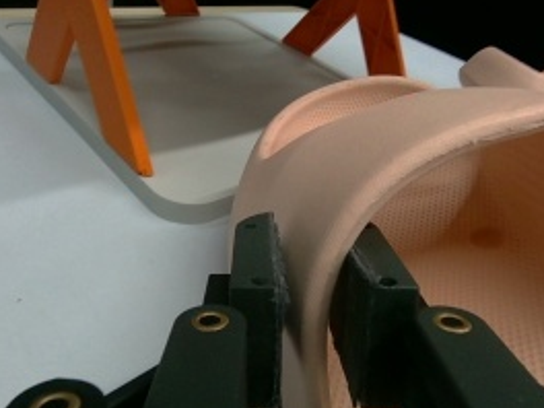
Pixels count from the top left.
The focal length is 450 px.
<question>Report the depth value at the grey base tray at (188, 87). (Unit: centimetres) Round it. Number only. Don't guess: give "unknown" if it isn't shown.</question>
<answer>30</answer>
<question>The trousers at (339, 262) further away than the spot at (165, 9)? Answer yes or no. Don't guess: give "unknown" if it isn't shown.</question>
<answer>unknown</answer>
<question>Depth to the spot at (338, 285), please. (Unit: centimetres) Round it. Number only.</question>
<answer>9</answer>
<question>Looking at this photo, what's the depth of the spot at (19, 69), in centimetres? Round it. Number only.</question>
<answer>29</answer>
